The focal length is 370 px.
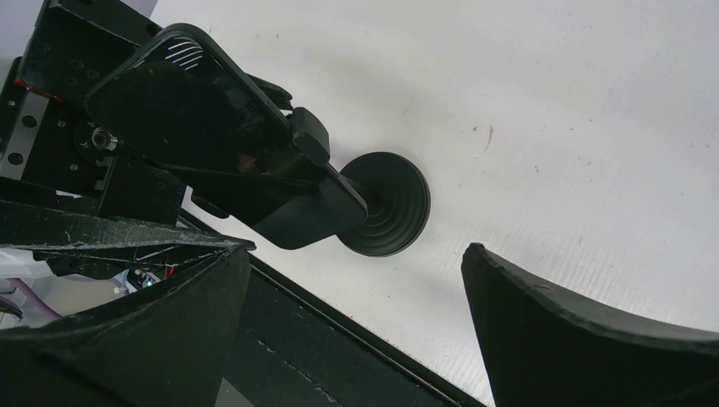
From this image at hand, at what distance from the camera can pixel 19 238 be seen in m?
0.166

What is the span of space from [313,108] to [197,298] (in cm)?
38.0

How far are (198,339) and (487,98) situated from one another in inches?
13.79

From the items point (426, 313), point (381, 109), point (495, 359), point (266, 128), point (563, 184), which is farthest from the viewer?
point (381, 109)

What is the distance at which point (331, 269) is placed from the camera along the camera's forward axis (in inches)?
15.86

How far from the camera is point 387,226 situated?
37.0 cm

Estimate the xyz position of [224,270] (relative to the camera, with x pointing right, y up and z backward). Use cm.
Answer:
(-4.3, -2.4, -12.1)

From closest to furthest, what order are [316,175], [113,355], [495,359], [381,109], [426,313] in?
[113,355]
[495,359]
[316,175]
[426,313]
[381,109]

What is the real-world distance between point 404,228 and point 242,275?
243mm

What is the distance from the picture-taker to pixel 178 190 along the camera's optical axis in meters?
0.246

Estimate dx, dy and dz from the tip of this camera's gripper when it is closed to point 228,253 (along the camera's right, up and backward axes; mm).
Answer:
(-42, -1, 21)

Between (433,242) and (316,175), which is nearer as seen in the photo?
(316,175)

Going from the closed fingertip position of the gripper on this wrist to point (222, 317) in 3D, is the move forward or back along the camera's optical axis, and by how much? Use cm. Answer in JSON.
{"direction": "back", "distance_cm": 3.1}

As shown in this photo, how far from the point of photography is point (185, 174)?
191 mm

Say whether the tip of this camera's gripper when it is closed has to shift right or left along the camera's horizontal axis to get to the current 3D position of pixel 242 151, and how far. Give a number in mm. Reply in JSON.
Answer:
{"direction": "left", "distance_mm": 54}

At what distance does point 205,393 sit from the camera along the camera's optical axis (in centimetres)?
10.5

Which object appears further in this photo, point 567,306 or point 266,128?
point 266,128

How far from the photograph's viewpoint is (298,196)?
208mm

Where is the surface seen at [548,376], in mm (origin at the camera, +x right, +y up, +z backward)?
(45, -40, -80)

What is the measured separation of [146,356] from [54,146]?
178mm

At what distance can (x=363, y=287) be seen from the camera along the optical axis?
384 millimetres

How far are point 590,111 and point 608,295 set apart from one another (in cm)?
16.3

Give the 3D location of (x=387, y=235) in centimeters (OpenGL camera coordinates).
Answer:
(3.6, -3.6, -36.9)

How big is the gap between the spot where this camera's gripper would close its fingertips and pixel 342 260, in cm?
25.5

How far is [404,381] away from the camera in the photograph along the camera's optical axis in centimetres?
35.1

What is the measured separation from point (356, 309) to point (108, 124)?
28.7cm
